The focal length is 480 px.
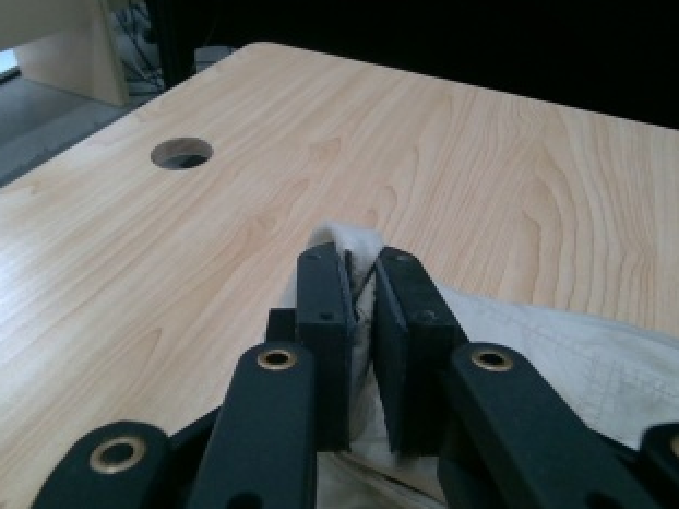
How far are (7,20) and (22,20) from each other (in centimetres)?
5.1

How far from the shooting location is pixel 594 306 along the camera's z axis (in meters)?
0.281

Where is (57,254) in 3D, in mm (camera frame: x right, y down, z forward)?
(-175, 0, 283)

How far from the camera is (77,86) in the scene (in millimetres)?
1877

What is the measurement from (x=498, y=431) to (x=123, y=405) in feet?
0.667

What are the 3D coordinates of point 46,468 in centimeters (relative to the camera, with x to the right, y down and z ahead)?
(-12.3, 9.0, 19.0)

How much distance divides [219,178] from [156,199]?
0.050 meters

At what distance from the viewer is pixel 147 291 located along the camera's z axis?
0.266 meters

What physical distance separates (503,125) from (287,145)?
0.654ft

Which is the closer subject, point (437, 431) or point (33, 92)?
point (437, 431)

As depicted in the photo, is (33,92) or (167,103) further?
(33,92)

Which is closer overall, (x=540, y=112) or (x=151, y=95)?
(x=540, y=112)

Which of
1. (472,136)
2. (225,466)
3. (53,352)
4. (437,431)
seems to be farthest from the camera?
(472,136)

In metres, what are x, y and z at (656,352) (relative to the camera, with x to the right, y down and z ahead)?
(0.143, 0.045, 0.222)

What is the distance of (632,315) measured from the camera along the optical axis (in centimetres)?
27.7

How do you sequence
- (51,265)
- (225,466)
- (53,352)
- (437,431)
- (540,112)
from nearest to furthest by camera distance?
(225,466) → (437,431) → (53,352) → (51,265) → (540,112)

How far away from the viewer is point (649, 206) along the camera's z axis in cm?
35.9

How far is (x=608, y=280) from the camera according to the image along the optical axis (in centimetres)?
29.7

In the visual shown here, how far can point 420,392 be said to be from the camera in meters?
0.080

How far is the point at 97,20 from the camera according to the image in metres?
1.632

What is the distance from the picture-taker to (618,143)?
42.7 cm

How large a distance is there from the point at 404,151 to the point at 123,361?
27.0 cm

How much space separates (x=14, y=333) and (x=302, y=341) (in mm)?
231
